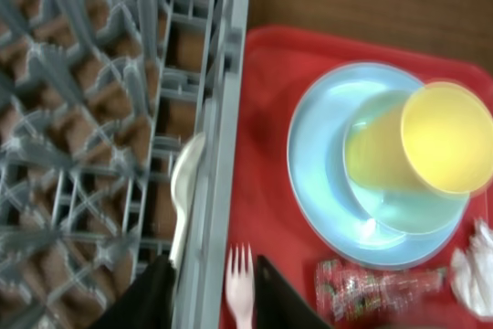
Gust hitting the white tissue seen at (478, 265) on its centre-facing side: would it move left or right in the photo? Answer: Right
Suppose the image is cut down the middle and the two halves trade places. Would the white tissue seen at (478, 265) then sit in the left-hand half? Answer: Yes
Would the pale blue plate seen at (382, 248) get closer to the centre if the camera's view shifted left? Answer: No
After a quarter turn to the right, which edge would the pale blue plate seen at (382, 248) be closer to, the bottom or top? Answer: Bottom
